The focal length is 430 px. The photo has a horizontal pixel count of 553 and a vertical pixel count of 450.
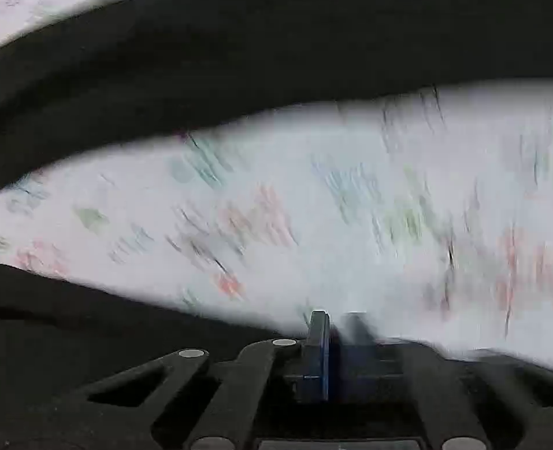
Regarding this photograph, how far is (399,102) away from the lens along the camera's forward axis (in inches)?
7.52

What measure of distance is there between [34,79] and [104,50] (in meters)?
0.053

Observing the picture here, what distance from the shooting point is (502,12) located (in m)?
0.204

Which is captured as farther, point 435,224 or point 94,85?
point 94,85

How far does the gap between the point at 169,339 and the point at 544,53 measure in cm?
23.5

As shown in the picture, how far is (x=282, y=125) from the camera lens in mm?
200

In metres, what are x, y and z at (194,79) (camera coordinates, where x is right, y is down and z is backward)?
(-0.046, -0.078, -0.220)

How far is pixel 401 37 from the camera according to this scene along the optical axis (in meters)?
0.209

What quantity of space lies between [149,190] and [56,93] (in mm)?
99

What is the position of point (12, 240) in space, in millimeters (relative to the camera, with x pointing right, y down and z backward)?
(-156, 10, -214)

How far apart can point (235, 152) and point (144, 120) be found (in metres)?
0.063

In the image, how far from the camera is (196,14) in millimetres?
221

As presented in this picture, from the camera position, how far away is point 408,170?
0.174 meters

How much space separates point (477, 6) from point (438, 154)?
0.378 feet

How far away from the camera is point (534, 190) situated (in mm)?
155

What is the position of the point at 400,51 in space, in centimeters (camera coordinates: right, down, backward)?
(6.3, -9.2, -20.5)

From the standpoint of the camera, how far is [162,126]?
0.221m

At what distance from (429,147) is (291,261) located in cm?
7.8

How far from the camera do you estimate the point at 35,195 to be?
0.739ft

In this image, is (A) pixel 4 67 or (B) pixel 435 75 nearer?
(B) pixel 435 75
